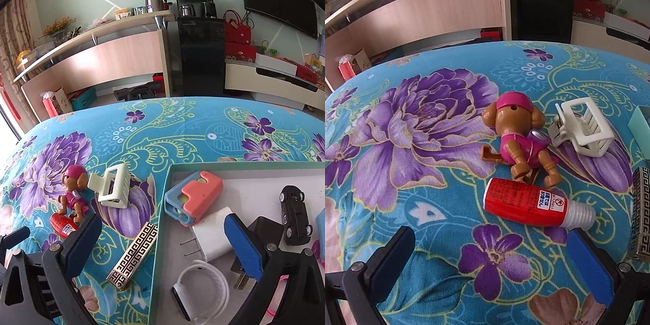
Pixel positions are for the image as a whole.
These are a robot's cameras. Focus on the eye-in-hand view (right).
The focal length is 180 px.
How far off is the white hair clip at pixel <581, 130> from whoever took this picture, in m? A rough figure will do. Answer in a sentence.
The distance from the camera to the white hair clip at pixel <581, 130> is 0.13 metres.
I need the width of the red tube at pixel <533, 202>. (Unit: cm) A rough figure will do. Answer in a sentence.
The span of the red tube at pixel <533, 202> from edge to edge is 2 centimetres.
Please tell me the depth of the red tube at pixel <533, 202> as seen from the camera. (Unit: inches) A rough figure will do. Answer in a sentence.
The range from the camera to the red tube at pixel <533, 202> is 4 inches.
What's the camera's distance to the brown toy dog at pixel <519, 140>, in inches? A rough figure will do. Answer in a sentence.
From the lens, the brown toy dog at pixel <519, 140> is about 5 inches away.
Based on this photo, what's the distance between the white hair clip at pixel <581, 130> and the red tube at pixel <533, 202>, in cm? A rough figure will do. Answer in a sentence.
The distance separating the white hair clip at pixel <581, 130> and the red tube at pixel <533, 202> is roughly 7 centimetres.
